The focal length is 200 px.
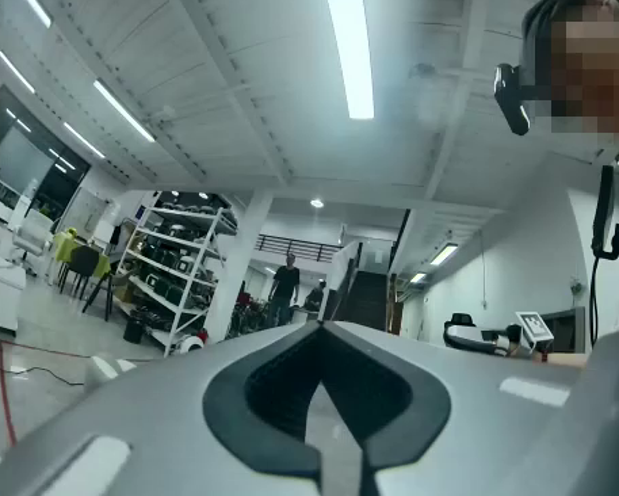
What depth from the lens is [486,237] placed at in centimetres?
265.1

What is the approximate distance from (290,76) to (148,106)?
221.1cm

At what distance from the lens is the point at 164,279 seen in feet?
8.113

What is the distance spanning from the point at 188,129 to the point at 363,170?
8.236 ft

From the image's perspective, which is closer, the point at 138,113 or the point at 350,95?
the point at 350,95

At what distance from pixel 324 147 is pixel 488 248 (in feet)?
9.696

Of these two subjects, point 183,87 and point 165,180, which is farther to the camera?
point 165,180

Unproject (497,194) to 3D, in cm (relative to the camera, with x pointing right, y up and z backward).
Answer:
(240.8, 62.9, -197.5)

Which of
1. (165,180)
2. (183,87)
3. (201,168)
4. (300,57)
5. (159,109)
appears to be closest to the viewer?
(300,57)

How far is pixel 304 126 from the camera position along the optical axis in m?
1.984

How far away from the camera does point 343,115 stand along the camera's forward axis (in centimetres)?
172.6

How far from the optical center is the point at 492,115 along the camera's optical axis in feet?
3.821

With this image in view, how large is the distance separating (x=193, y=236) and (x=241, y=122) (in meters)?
1.652

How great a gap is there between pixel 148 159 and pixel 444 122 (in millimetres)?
5140

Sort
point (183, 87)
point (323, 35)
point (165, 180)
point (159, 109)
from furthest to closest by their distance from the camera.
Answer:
point (165, 180), point (159, 109), point (183, 87), point (323, 35)

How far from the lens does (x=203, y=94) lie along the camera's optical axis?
1.759 metres

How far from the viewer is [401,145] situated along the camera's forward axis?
6.125 feet

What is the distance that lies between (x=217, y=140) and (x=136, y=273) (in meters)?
2.492

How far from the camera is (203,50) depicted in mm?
1114

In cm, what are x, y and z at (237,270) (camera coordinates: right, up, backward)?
(-97.0, -31.2, -270.4)

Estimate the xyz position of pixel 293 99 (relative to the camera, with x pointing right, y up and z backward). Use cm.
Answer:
(-16.9, 142.9, -167.5)

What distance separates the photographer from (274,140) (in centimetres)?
229.0

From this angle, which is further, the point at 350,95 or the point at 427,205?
the point at 427,205
